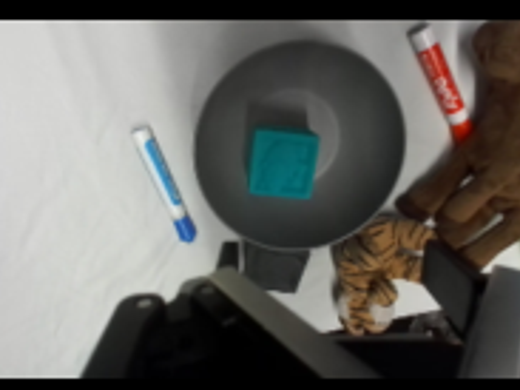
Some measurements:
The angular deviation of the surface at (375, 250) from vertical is 68 degrees.
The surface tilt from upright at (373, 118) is 31 degrees.
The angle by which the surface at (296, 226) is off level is 58 degrees.
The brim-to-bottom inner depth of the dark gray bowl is 5.2 cm.
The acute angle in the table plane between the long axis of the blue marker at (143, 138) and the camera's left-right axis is 72 degrees.
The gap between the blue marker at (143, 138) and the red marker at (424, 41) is 24.3 cm.
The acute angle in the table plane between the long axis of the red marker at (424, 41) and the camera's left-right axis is 56 degrees.
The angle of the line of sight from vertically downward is 19 degrees.
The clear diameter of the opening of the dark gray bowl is 16.6 cm.
